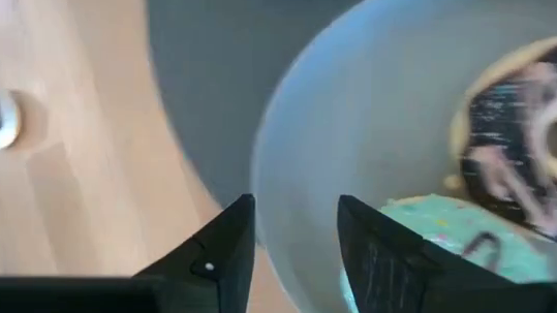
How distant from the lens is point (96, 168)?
0.244 metres

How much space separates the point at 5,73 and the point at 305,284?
0.294m

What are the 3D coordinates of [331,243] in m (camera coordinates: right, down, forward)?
(0.029, 0.048, 0.185)

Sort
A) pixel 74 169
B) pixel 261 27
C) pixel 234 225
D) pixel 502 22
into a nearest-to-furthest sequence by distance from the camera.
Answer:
pixel 234 225 → pixel 502 22 → pixel 261 27 → pixel 74 169

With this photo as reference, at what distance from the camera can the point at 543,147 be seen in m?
0.133

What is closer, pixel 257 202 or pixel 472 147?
pixel 472 147

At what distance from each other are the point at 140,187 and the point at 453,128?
19.7cm

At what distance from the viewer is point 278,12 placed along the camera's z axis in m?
0.197

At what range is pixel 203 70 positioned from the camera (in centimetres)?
21.4

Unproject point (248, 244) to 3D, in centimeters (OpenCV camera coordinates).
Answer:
(-0.8, 2.4, 9.2)

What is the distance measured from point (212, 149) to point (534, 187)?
0.535 feet

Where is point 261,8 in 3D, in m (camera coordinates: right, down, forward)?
(-0.010, -0.087, 0.201)

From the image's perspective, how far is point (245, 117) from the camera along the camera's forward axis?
0.674 ft

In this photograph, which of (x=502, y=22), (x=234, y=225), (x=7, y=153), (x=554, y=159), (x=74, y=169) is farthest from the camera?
(x=7, y=153)

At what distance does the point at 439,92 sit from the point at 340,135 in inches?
2.08

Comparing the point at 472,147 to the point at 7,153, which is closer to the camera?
the point at 472,147

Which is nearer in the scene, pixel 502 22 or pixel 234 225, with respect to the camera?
pixel 234 225

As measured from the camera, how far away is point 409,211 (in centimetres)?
14.7

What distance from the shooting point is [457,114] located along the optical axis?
0.551 ft

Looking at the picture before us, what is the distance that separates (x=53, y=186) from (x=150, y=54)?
0.442 feet

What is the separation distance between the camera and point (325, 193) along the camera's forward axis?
0.614 feet

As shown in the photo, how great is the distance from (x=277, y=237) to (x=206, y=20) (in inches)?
5.54

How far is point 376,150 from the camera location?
0.181 m
